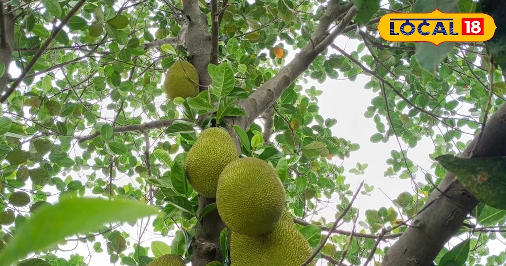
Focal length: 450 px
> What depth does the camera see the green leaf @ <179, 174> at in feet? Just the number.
4.2
